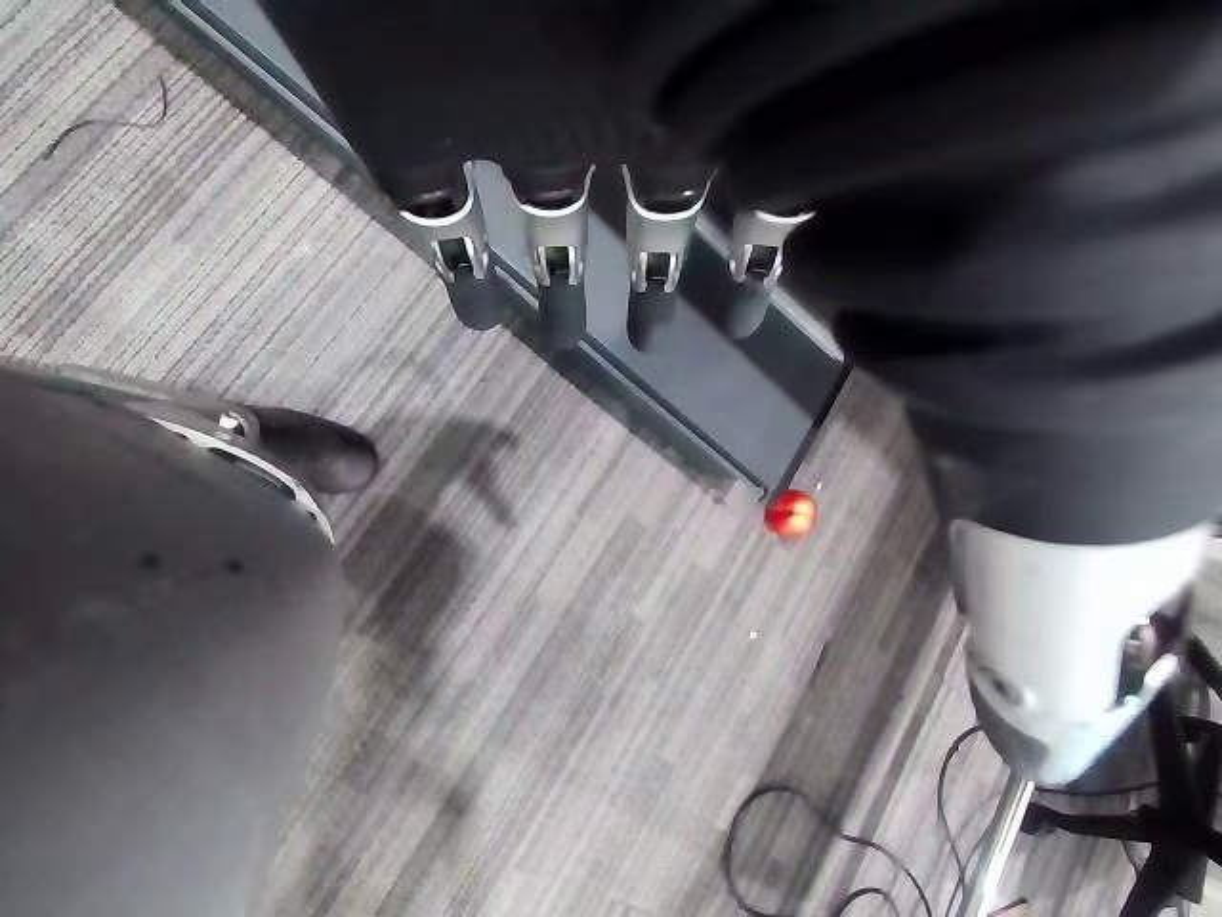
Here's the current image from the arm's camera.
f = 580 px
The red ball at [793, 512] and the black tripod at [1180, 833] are 705 mm apart.
